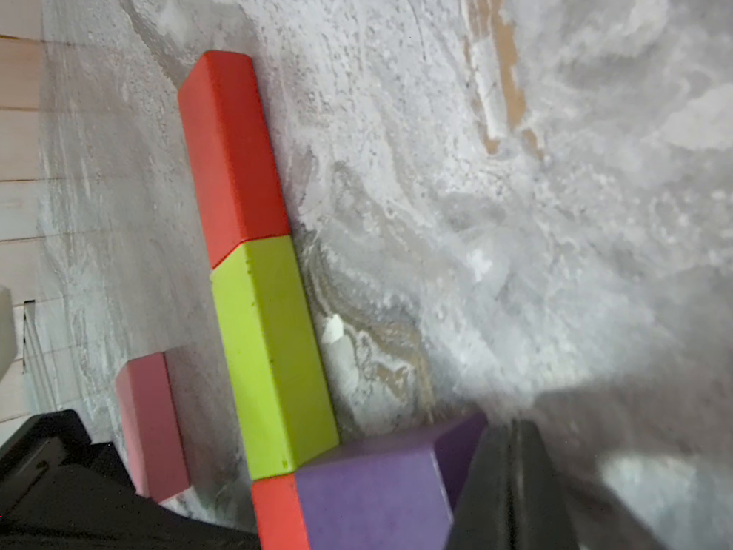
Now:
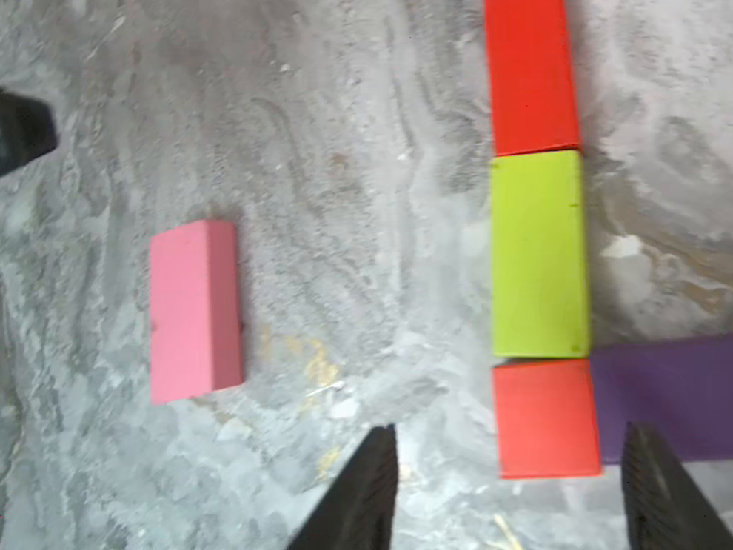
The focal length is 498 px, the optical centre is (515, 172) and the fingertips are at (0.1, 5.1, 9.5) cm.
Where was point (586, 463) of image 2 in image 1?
out of view
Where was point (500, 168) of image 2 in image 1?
[215, 281]
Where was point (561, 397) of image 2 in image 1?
[286, 519]
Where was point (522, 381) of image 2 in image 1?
[264, 502]
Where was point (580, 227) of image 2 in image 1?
[268, 325]
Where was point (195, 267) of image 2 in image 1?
[129, 403]
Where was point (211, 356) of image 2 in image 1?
[145, 472]
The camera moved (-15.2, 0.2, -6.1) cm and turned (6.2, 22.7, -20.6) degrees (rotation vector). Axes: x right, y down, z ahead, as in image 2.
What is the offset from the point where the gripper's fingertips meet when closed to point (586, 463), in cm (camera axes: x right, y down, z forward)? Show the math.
In image 1: out of view, so can't triangulate
Depth by eye ≈ 14.2 cm
Right of the camera ≈ 2.0 cm
Down from the camera ≈ 7.8 cm
Offset = (right, down, depth) - fingertips = (2.0, 7.8, 14.2) - (0.1, 5.1, 9.5) = (1.9, 2.7, 4.7) cm
If I closed now, would that point be between the fingertips? no
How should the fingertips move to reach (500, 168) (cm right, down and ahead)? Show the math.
In image 1: (215, 281)
Lens distortion: small
Corrected for the turn = (215, 281) rotated by (-6.2, -22.7, 20.6) degrees = (-223, 186)
Disparity in x = -223 - 500 = -723 px
Pixels from centre = -223 - 515 = -738 px
Depth = (focal length * move right - pixels from centre * move ahead) / disparity = (498 * (-15.2) - (-738) * (-6.1)) / (-723) = (-7569.6 - 4501.8) / (-723) = -12071.4 / (-723) = 16.7 cm
Right of the camera = (x - centre x) * depth / focal length = (500 - 515) * 16.7 / 498 = -0.5 cm
Down from the camera = (y - centre y) * depth / focal length = (168 - 172) * 16.7 / 498 = -0.1 cm
Offset = (right, down, depth) - fingertips = (-0.5, -0.1, 16.7) - (0.1, 5.1, 9.5) = (-0.6, -5.2, 7.2) cm
If I closed now, would that point be between the fingertips? no
